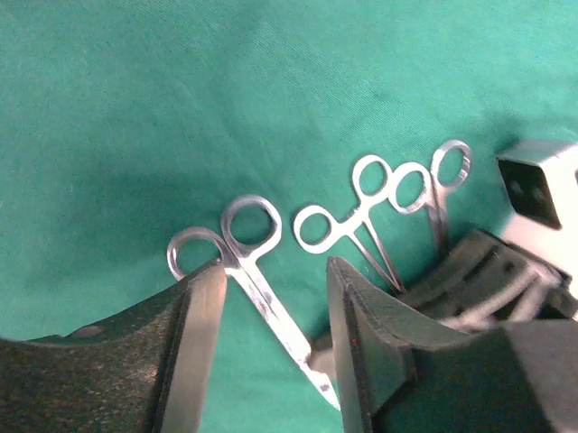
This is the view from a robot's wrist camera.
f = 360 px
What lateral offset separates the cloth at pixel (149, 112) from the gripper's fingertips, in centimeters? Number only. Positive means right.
-4
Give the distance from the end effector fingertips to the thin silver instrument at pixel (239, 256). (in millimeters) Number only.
23
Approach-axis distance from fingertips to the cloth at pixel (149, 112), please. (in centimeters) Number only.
3
